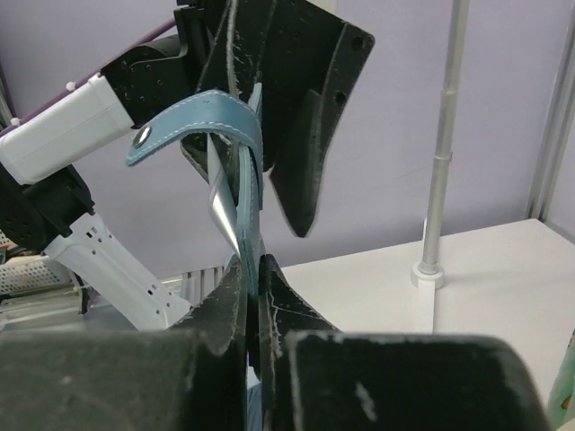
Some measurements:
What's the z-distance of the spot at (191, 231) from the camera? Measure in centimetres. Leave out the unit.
80.9

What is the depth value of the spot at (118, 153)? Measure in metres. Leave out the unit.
0.700

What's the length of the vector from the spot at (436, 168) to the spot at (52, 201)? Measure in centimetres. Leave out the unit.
54.2

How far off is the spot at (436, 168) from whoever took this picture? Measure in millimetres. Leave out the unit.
625

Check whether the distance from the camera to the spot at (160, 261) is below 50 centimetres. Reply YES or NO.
NO.

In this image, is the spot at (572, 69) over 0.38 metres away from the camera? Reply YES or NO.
YES.

